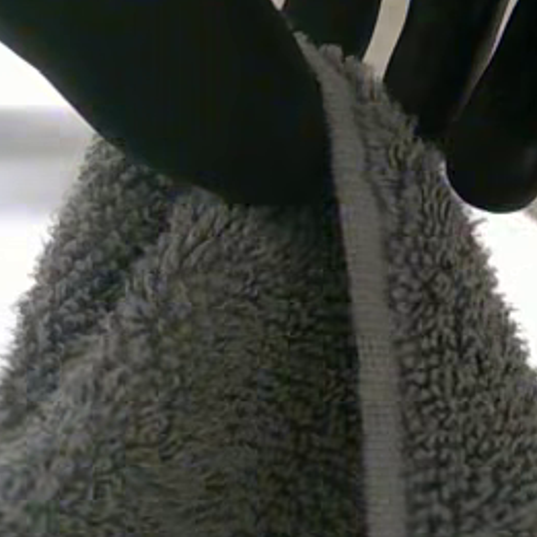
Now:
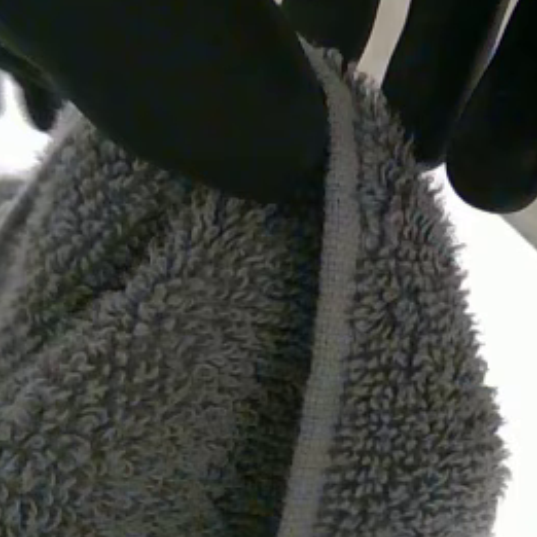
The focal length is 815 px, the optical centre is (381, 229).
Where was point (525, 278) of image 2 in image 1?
out of view
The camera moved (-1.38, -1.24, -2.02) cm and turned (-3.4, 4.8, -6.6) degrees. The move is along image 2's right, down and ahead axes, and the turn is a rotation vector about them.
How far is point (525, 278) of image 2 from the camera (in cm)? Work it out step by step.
Match in image 1: out of view, so can't triangulate
Depth by eye ≈ 70.2 cm
